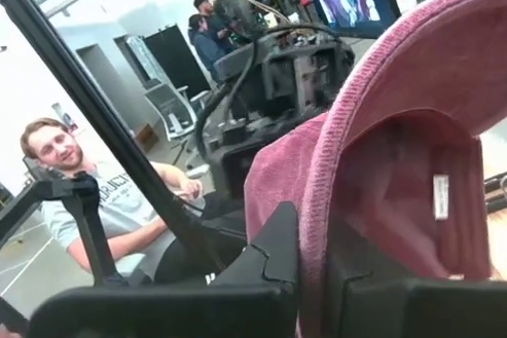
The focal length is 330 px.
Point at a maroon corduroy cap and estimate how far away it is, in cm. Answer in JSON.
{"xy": [425, 137], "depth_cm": 16.4}
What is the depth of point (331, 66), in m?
0.25
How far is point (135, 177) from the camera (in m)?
0.59
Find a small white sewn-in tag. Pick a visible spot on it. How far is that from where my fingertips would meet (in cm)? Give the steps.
Where the fingertips would meet: at (300, 217), depth ≈ 10.9 cm
Small white sewn-in tag: at (439, 196), depth ≈ 16.4 cm
Ahead = object depth - fingertip depth = 16.4 - 10.9 = 5.5 cm
Right of the fingertips ≈ 7.4 cm
Down from the fingertips ≈ -0.1 cm
Distance = √(ahead² + right² + down²) = √(5.5² + 7.4² + (-0.1)²) = 9.2 cm
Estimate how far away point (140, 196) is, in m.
1.65
